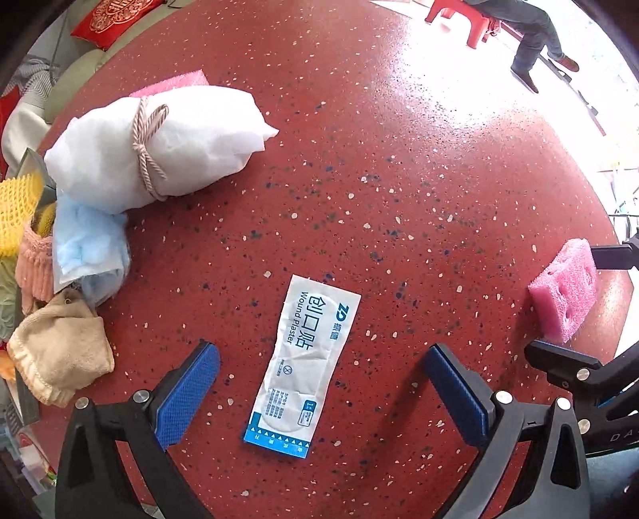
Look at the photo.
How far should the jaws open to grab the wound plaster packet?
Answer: That'd be about 3.3 cm.
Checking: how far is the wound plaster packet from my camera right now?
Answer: It's roughly 12.4 cm from the lens.
